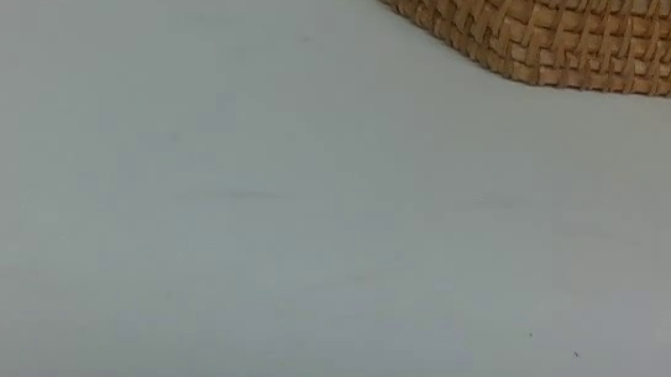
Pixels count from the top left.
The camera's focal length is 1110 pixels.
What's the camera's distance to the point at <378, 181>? Its depth is about 29.7 cm.
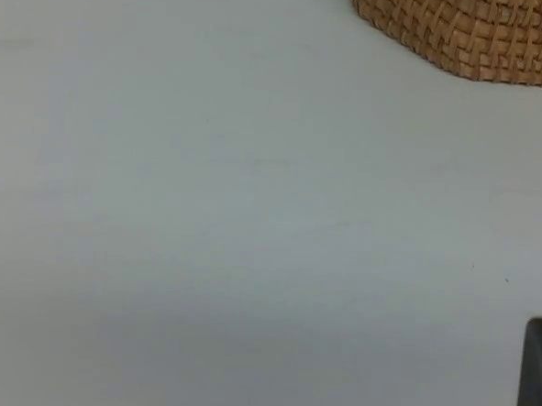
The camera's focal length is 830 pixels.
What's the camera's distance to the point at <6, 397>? Its depth is about 21.8 cm.
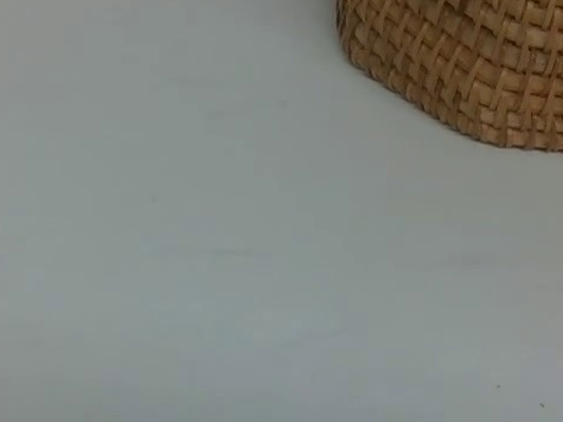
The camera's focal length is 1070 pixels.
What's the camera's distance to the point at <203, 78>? Its depth is about 33.6 cm.
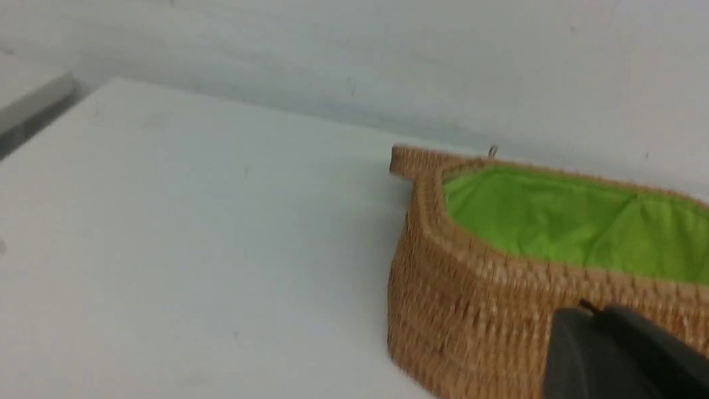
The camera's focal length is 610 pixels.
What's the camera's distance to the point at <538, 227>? Its depth is about 52.0 cm.
